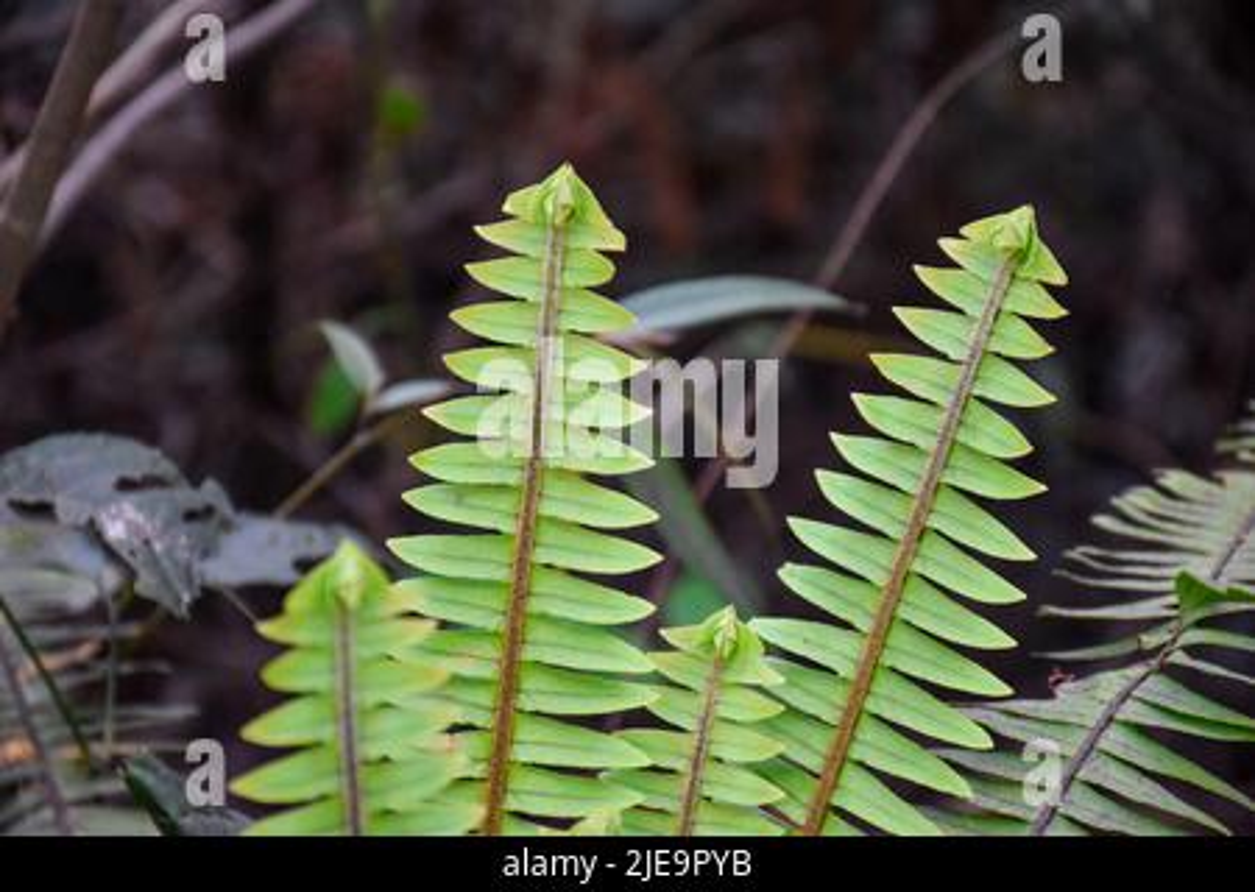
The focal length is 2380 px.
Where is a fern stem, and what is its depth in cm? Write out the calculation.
Location: (522, 539)
Opposite edges: (489, 834), (556, 221)
Span in the image = √((556 − 489)² + (834 − 221)²) = 617 px
Actual span ≈ 18.4 cm
Distance from the camera = focal length × actual span ÷ span in the image = 2380 × 18.4 ÷ 617 = 71.0 cm
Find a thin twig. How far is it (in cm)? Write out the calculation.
Location: (852, 243)
Opposite edges: (651, 595), (1019, 26)
Span in the image = √((1019 − 651)² + (595 − 26)²) = 678 px
Actual span ≈ 33.5 cm
Distance from the camera = focal length × actual span ÷ span in the image = 2380 × 33.5 ÷ 678 = 117.6 cm
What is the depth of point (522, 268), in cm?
71.2
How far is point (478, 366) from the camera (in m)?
0.711
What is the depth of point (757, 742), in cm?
71.0
